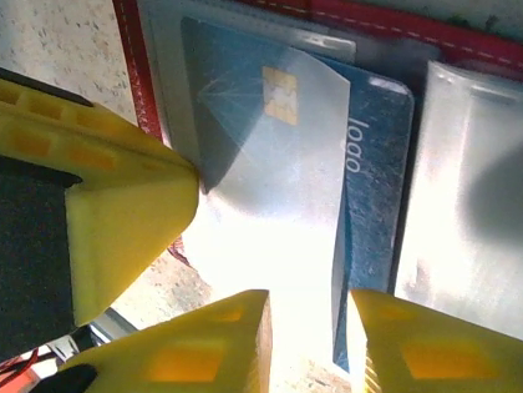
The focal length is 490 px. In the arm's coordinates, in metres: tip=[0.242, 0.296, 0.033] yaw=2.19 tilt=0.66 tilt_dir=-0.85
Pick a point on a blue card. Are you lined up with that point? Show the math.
Blue card: pixel (377, 190)
Where the gripper would land if it went straight down: (356, 262)
Error right in the picture ≈ 0.004 m
Error up in the picture ≈ 0.021 m
Picture right, in the arm's axes = (cos(yaw), sin(yaw)) = (cos(2.19), sin(2.19)) = (-0.580, 0.814)
Picture up, in the arm's axes = (-sin(yaw), cos(yaw)) = (-0.814, -0.580)
Move = error right × picture right + error up × picture up = 0.004 × (-0.580, 0.814) + 0.021 × (-0.814, -0.580) = (-0.019, -0.009) m
Goal = tip + move = (0.242, 0.296) + (-0.019, -0.009) = (0.223, 0.287) m
Length of the move = √((-0.019)² + (-0.009)²) = 0.021 m
Lined up (within 0.02 m)? 0.021 ≥ 0.02, so no
